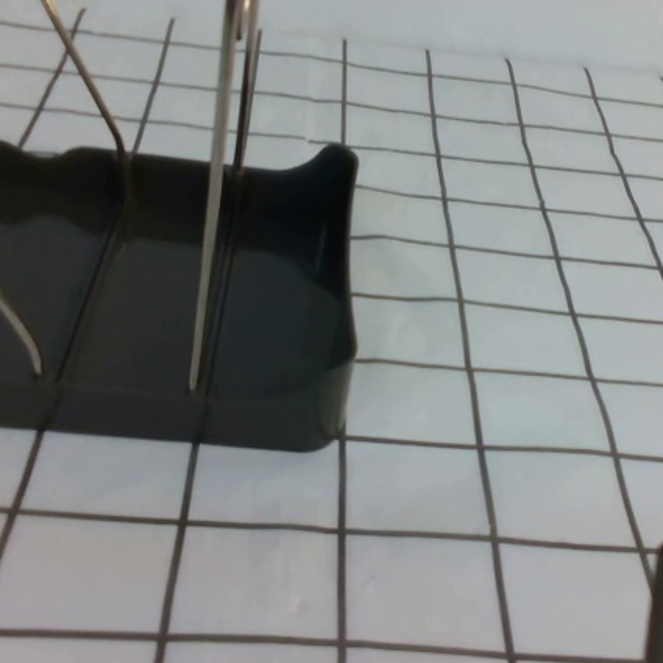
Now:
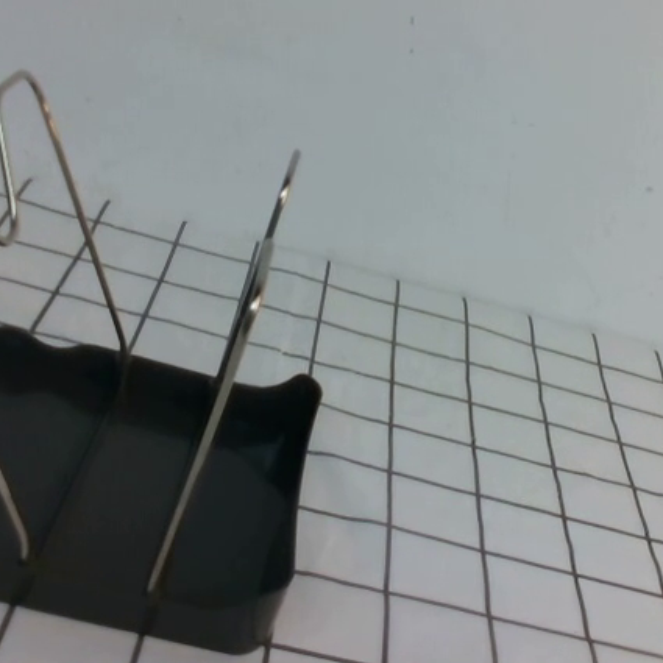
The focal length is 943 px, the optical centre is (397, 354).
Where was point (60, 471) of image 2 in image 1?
[74, 290]
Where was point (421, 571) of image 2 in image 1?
[506, 343]
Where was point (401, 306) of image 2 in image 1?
[435, 76]
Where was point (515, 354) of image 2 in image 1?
[575, 110]
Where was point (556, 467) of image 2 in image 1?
[642, 218]
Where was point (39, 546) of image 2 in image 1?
[60, 365]
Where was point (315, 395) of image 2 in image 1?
[351, 165]
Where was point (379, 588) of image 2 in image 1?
[460, 366]
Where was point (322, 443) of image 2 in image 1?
[368, 226]
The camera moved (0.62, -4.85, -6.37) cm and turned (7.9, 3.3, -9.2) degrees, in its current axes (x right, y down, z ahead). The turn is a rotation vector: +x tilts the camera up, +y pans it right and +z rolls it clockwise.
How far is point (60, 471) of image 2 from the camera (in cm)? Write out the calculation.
Match in image 1: (74, 290)
Lens distortion: small
Without the rotation = (74, 290) rotated by (-7.9, -3.3, 9.2) degrees = (18, 364)
Disparity in y = 364 - 471 = -107 px
Pixels from centre = 364 - 354 = 10 px
Depth = (focal length × move down - pixels from centre × move ahead) / disparity = (943 × (-4.85) - 10 × (-6.37)) / (-107) = (-4573.55 - (-63.7)) / (-107) = -4509.85 / (-107) = 42.1 cm
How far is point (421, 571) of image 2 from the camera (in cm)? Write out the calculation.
Match in image 1: (506, 343)
Lens distortion: small
Without the rotation = (506, 343) rotated by (-7.9, -3.3, 9.2) degrees = (442, 486)
Disparity in y = 486 - 571 = -85 px
Pixels from centre = 486 - 354 = 132 px
Depth = (focal length × move down - pixels from centre × move ahead) / disparity = (943 × (-4.85) - 132 × (-6.37)) / (-85) = (-4573.55 - (-840.84)) / (-85) = -3732.71 / (-85) = 43.9 cm
